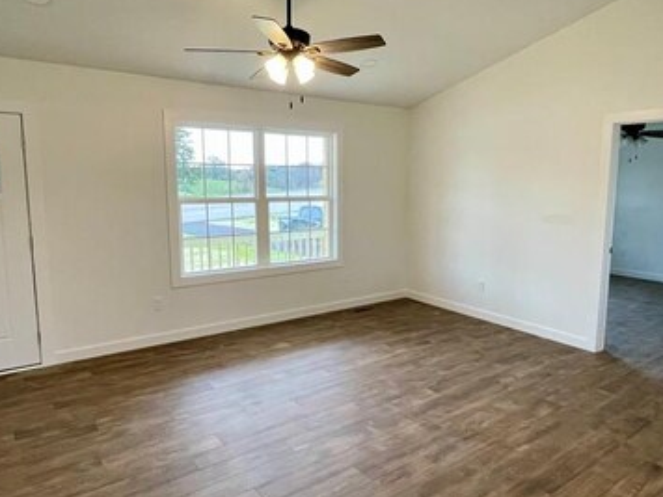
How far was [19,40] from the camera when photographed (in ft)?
12.2

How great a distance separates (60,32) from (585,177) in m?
4.44

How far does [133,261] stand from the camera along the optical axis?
183 inches

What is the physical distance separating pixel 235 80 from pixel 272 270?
2.01 m

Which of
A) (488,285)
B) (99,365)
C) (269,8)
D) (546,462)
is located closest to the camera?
(546,462)

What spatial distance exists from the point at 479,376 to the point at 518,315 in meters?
1.44

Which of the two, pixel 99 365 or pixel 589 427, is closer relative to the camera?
pixel 589 427

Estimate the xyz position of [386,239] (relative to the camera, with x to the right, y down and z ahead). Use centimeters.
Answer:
(75, -13, 629)

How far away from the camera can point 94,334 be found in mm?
4548

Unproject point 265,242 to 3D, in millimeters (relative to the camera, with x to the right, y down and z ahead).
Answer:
(-692, -72, 5378)

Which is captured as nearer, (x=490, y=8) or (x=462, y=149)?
(x=490, y=8)

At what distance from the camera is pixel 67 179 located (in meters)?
4.28

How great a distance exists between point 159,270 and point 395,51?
305cm

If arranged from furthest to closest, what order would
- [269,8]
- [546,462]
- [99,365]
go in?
[99,365] > [269,8] > [546,462]

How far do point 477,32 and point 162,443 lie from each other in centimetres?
408

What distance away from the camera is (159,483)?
2.67 metres

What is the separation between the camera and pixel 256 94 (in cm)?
509

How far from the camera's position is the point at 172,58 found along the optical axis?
4.22 metres

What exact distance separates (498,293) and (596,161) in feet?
5.80

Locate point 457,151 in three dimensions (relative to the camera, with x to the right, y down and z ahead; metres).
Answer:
(1.52, -1.16, 5.59)

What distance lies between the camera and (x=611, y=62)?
396cm

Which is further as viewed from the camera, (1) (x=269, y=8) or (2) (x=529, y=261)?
(2) (x=529, y=261)

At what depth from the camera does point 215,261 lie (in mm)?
5164
